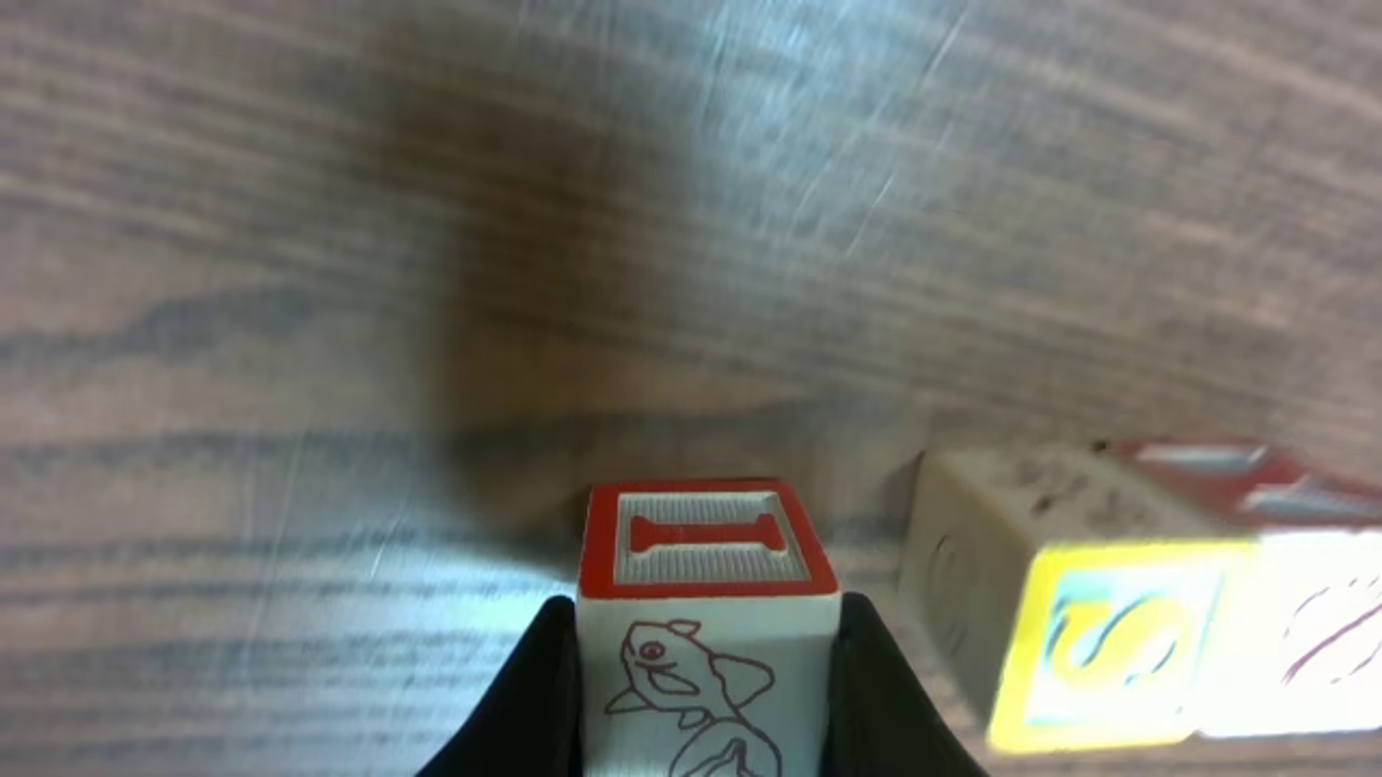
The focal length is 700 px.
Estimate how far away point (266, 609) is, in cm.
10.3
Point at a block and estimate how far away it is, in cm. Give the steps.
Position in the image: (707, 592)
Opposite edges: (577, 629), (836, 629)
Apparent size = 836 - 577 = 259 px
Real size ~ 2.9 cm
Distance from the camera = focal length * real size / apparent size = 700 * 2.9 / 259 = 7.8 cm
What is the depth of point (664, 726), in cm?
8.0
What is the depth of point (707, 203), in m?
0.09
